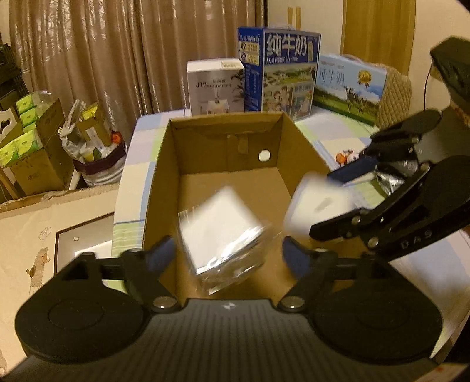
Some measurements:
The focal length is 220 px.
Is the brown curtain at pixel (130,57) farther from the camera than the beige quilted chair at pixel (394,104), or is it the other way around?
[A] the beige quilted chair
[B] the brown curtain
B
